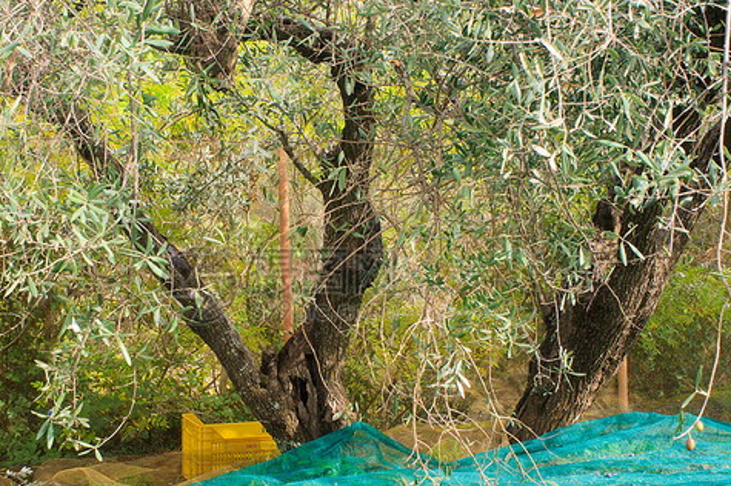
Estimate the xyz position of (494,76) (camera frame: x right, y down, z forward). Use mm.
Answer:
(383, -498, 3205)

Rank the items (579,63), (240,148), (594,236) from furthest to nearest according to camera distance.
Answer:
1. (240,148)
2. (594,236)
3. (579,63)

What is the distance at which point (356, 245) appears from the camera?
4.96 m

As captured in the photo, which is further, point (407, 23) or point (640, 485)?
point (640, 485)

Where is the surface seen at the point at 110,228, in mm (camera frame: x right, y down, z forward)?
(-744, -43, 3008)

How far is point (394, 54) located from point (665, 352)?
598 centimetres

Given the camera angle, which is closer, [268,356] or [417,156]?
[417,156]

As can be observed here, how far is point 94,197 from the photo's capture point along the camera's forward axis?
2825 millimetres

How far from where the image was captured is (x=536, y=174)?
2860 mm

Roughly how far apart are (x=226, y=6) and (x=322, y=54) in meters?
0.72

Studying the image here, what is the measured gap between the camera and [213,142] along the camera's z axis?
4.84 m

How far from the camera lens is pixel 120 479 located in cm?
673

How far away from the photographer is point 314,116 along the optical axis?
435 cm

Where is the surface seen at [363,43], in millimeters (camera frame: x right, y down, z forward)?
(-9, -712, 3800)

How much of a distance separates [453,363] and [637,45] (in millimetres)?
1077

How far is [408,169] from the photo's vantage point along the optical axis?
3.59 m

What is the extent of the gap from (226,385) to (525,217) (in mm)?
4677

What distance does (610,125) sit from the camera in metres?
2.89

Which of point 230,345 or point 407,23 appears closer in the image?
point 407,23

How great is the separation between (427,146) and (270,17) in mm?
1324

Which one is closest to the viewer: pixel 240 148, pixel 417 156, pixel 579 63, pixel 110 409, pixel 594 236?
pixel 579 63

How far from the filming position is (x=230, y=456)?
6.52 metres

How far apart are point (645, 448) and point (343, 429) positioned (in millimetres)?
1581
